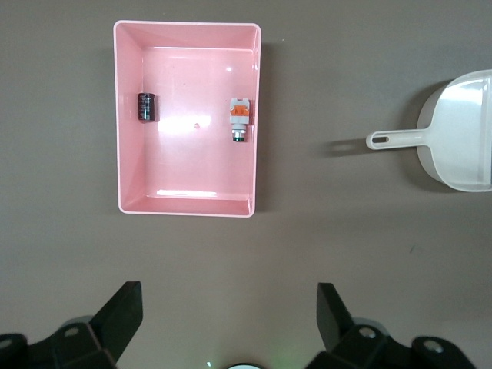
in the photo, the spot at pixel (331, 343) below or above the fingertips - Below
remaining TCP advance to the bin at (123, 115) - 36.4cm
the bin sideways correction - Left by 20.7cm
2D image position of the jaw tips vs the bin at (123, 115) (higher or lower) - Lower
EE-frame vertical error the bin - Up by 15.6cm
